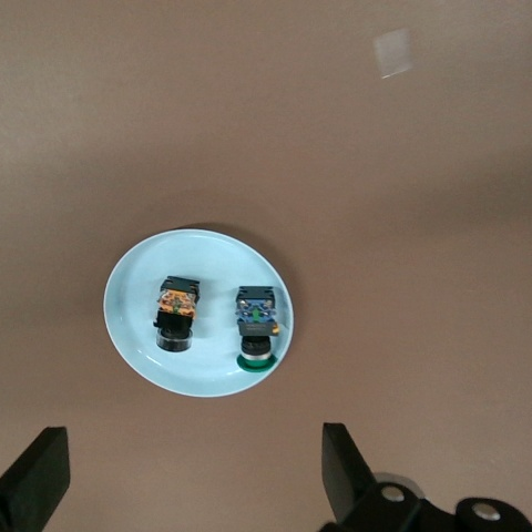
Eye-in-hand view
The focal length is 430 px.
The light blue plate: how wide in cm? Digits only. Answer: 18.3
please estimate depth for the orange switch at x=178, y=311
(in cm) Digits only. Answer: 39.5
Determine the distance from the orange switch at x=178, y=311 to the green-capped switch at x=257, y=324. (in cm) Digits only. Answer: 7.3
